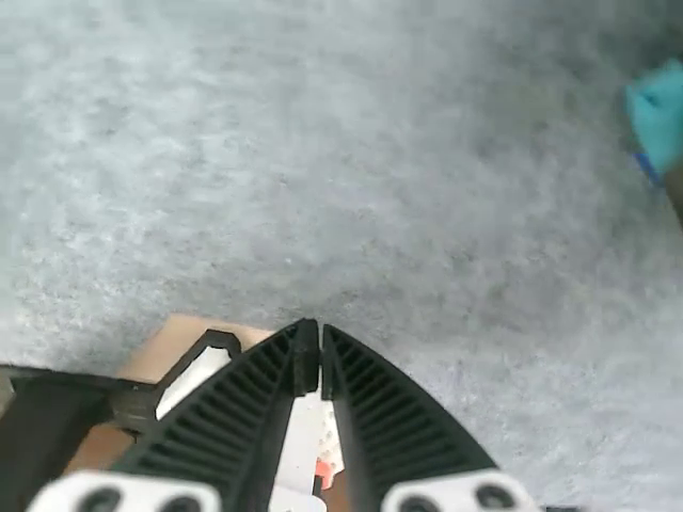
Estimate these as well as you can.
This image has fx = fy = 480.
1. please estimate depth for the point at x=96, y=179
0.186 m
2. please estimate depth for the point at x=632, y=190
0.169 m
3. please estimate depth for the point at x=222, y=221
0.192 m
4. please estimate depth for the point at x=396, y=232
0.188 m
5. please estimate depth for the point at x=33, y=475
0.220 m
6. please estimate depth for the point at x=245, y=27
0.150 m
